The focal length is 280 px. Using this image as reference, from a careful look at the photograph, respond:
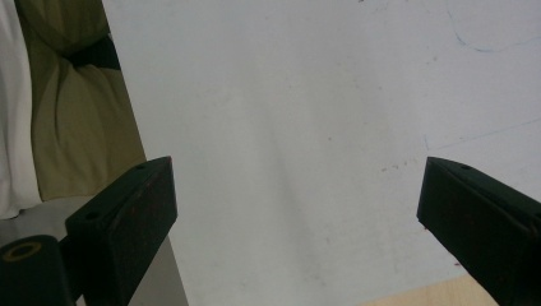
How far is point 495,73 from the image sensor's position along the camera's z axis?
251 millimetres

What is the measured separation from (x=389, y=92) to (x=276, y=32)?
0.380 feet

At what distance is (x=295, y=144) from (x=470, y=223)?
18.1cm

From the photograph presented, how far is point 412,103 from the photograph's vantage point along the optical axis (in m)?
0.25

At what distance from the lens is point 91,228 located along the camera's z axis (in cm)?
5.8

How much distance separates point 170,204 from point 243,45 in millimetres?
192

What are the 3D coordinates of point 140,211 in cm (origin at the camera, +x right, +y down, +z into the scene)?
(-3.4, 1.5, 7.3)

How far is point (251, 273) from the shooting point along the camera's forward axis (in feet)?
0.83

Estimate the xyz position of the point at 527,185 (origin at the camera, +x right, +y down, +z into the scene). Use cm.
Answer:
(23.9, 3.0, 25.5)

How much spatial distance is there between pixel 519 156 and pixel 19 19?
0.57 meters

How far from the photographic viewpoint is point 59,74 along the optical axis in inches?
14.11

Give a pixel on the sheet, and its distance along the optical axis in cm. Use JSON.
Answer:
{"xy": [287, 139], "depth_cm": 25.0}

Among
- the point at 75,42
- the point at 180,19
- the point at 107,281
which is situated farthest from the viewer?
the point at 75,42

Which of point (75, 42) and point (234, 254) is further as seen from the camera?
point (75, 42)

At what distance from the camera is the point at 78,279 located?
0.06 m

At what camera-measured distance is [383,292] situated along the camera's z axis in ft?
0.84

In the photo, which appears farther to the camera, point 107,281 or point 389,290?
point 389,290

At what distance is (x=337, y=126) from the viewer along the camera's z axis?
250 mm
